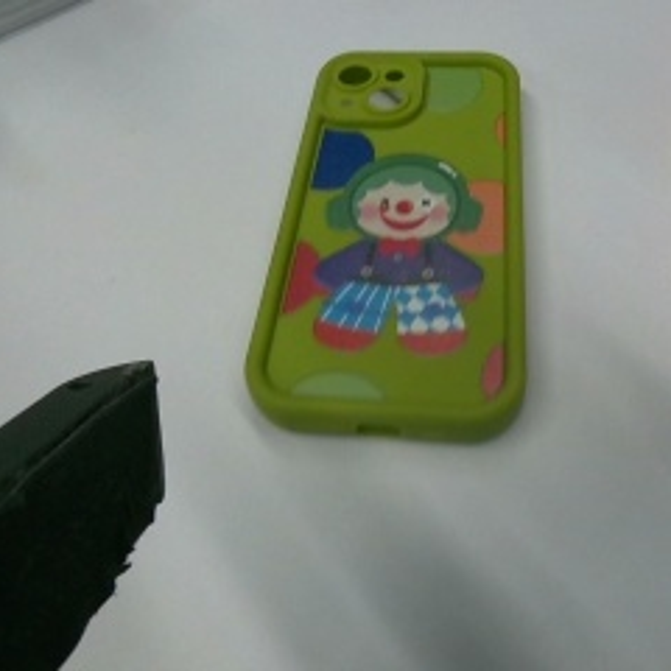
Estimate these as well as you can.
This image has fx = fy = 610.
The green clown phone case at (387, 348) has a width of 2.9 inches.
The green clown phone case at (387, 348) has a depth from the camera of 6.6 inches.
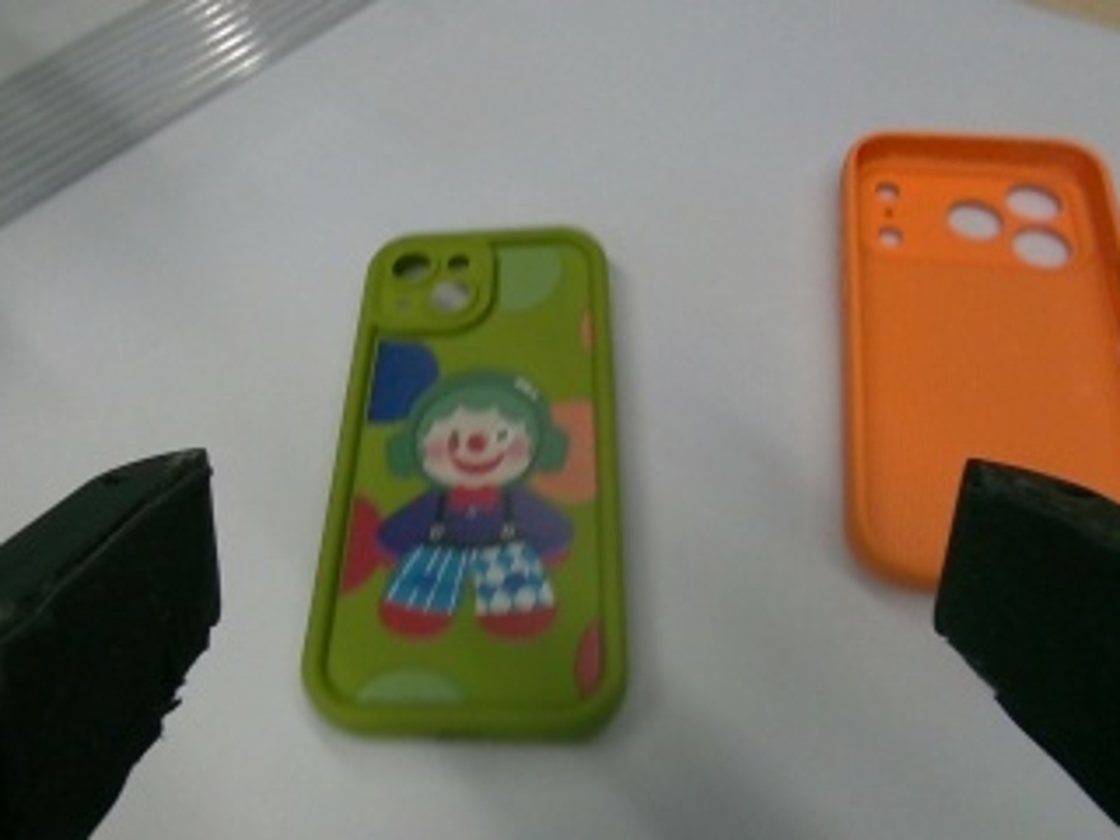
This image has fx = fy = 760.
The green clown phone case at (467, 610) has a depth from the camera of 7.1 inches.
